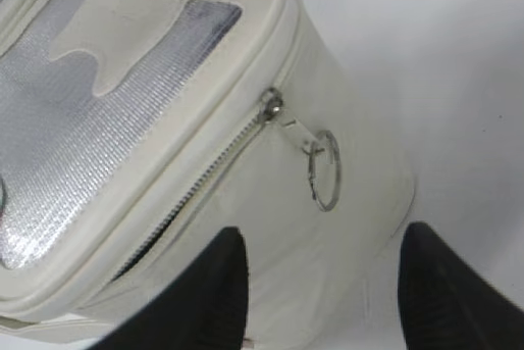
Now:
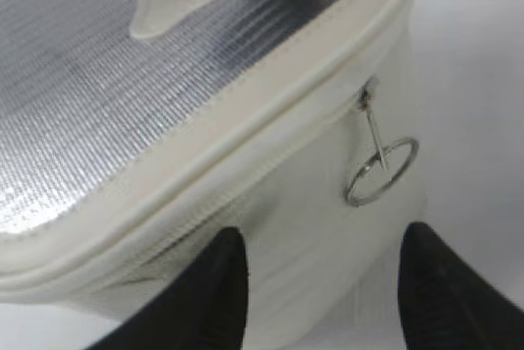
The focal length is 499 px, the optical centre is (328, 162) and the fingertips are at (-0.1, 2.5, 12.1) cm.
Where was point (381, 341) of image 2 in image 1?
[393, 336]
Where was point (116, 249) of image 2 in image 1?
[91, 263]
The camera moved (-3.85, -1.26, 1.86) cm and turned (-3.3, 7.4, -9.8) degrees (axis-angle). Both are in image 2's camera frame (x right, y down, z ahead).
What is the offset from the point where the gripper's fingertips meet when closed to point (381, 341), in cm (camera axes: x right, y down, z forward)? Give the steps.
Match in image 1: (393, 336)
Lens distortion: small
Without the rotation = (393, 336) rotated by (3.3, -7.4, 9.8) degrees = (301, 307)
Parallax in x = 301 - 381 = -80 px
Pixels from centre = 301 - 328 = -27 px
Depth = (focal length * move right - pixels from centre * move ahead) / parallax = (499 * (-3.85) - (-27) * 1.86) / (-80) = (-1921.15 - (-50.22)) / (-80) = -1870.93 / (-80) = 23.4 cm
Right of the camera = (x - centre x) * depth / focal length = (381 - 328) * 23.4 / 499 = 2.5 cm
Down from the camera = (y - centre y) * depth / focal length = (341 - 162) * 23.4 / 499 = 8.4 cm
From the fingertips = (right, down, depth) - fingertips = (2.5, 8.4, 23.4) - (-0.1, 2.5, 12.1) = (2.6, 5.9, 11.3) cm
Between the fingers? no
